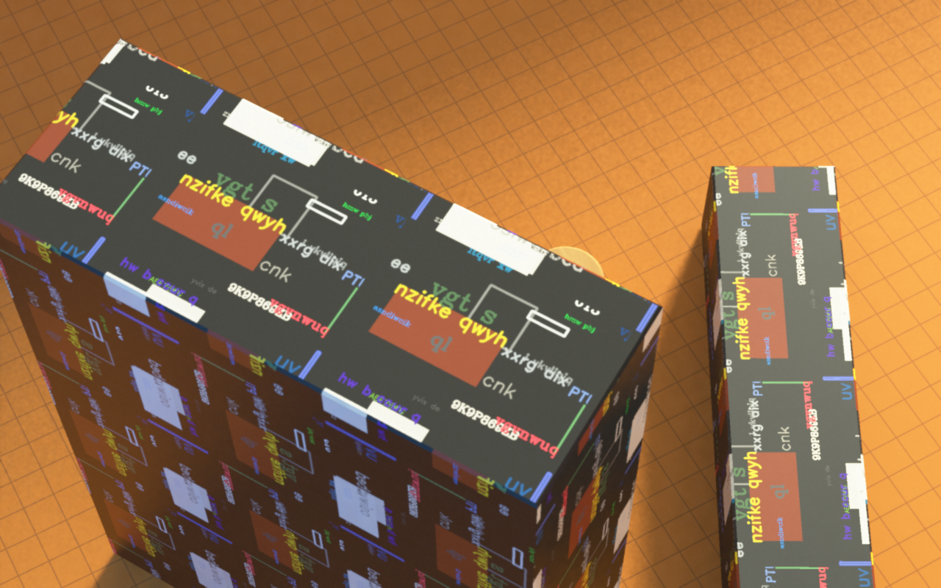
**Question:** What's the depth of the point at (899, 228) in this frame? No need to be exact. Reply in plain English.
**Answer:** The distance from the camera to the point at (899, 228) is 73 centimeters.

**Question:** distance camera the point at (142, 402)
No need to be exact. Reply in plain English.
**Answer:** The point at (142, 402) sits 53 centimeters from the camera.

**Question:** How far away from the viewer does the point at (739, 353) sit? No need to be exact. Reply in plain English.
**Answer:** The depth at the point at (739, 353) is 66 centimeters.

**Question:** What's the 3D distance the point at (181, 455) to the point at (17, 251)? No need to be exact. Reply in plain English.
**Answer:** Straight-line distance, the point at (181, 455) to the point at (17, 251): 8 centimeters.

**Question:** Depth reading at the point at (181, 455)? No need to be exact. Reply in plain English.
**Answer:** The point at (181, 455) sits 55 centimeters from the camera.

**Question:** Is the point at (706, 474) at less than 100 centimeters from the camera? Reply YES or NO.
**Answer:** YES

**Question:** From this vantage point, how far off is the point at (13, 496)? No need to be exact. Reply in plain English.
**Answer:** The point at (13, 496) is at a depth of 68 centimeters.

